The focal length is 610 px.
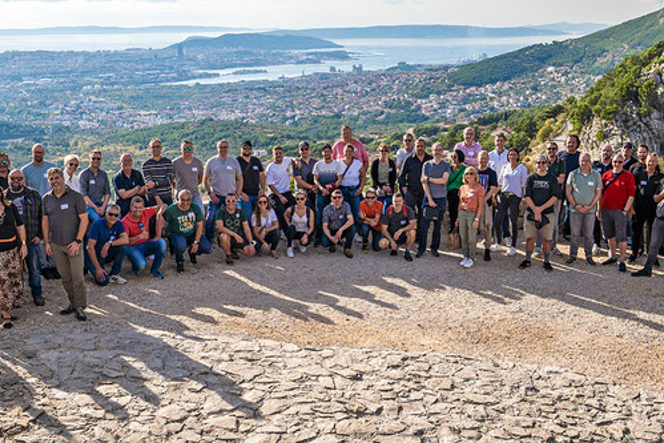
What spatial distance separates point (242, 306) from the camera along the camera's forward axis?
27.4 feet

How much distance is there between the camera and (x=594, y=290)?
9.05m

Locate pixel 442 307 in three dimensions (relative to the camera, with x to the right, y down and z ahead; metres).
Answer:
(1.51, 1.18, 8.43)

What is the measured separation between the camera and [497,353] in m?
7.21

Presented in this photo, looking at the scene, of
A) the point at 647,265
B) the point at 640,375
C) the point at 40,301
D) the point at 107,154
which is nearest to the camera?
the point at 640,375

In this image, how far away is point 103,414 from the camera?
545 cm

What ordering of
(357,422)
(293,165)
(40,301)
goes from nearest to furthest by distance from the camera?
(357,422) < (40,301) < (293,165)

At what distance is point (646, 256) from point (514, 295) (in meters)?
3.21

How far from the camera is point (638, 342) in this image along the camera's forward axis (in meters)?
7.46

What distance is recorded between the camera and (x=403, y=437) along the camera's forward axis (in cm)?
540

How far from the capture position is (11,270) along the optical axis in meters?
7.51

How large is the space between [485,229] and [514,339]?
321 centimetres

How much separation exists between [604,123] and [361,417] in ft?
194

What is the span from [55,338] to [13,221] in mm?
1616

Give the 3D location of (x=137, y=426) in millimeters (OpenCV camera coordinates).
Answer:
(-1700, 1789, 5314)

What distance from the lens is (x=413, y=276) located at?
9.67m

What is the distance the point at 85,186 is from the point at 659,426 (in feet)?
27.1

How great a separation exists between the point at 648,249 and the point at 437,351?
4.86 meters

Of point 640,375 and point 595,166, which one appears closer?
point 640,375

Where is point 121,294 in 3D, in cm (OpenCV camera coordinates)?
(-301, 104, 863)

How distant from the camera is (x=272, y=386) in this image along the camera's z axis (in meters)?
6.09

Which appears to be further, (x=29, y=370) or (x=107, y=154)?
(x=107, y=154)

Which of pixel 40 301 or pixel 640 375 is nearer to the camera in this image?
pixel 640 375
